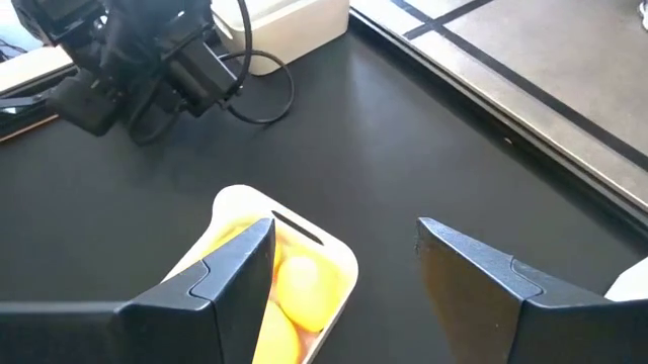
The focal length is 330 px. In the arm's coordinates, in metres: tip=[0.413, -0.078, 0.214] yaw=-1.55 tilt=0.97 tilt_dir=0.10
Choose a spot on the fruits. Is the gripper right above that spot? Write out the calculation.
Fruits: at (294, 288)
Where the gripper would land: (361, 343)
Gap right in the picture ≈ -0.052 m
Gap up in the picture ≈ 0.034 m
Picture right, in the arm's axes = (cos(yaw), sin(yaw)) = (cos(-1.55), sin(-1.55)) = (0.021, -1.000)
Picture up, in the arm's axes = (-sin(yaw), cos(yaw)) = (1.000, 0.021)
Move = gap right × picture right + gap up × picture up = -0.052 × (0.021, -1.000) + 0.034 × (1.000, 0.021) = (0.033, 0.053) m
Goal = tip + move = (0.413, -0.078) + (0.033, 0.053) = (0.446, -0.025) m
Distance to move = √(0.033² + 0.053²) = 0.062 m
Lined up (within 0.02 m)? 0.062 ≥ 0.02, so no
